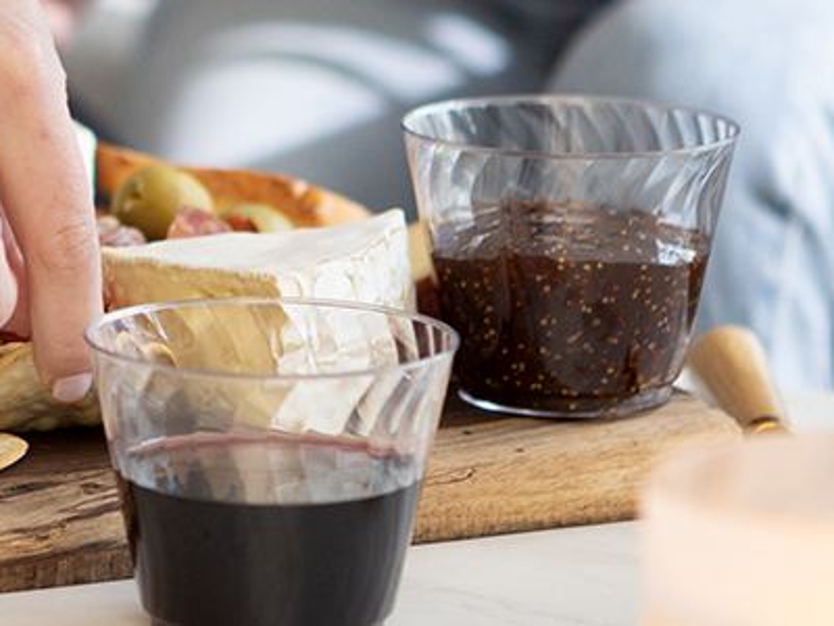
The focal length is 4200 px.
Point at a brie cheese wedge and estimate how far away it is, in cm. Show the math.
Pixel: (274, 332)
Edges: (113, 305), (411, 307)
Apparent size = √((411 − 113)² + (307 − 305)²) = 298 px
True size ≈ 8.3 cm
Distance = focal length × true size ÷ apparent size = 4200 × 8.3 ÷ 298 = 117.0 cm
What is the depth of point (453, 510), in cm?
118.5
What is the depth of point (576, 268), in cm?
122.3
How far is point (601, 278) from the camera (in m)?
1.224
